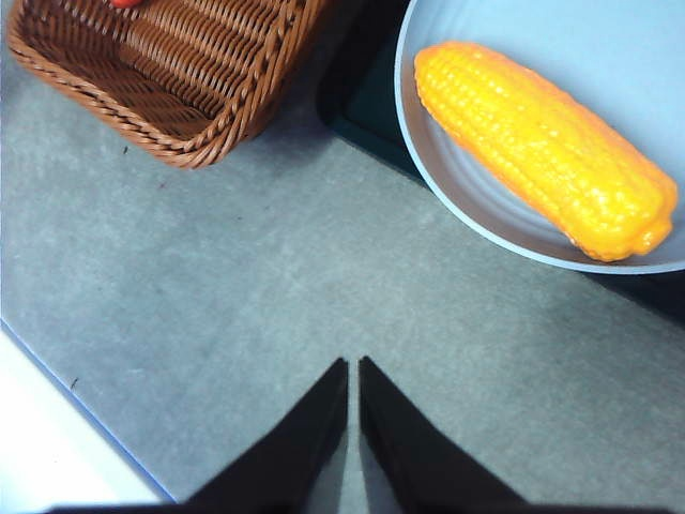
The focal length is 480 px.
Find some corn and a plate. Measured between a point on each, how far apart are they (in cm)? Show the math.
Corn: at (550, 149), depth ≈ 19.8 cm
Plate: at (612, 53), depth ≈ 23.5 cm
Offset across the image ≈ 7.1 cm
Depth offset = 23.5 - 19.8 = 3.7 cm
Total distance = sqrt(offset across the image^2 + depth offset^2) = sqrt(7.1^2 + 3.7^2) = 8.0 cm
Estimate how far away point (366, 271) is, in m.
0.263
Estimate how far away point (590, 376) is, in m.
0.221
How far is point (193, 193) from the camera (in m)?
0.310
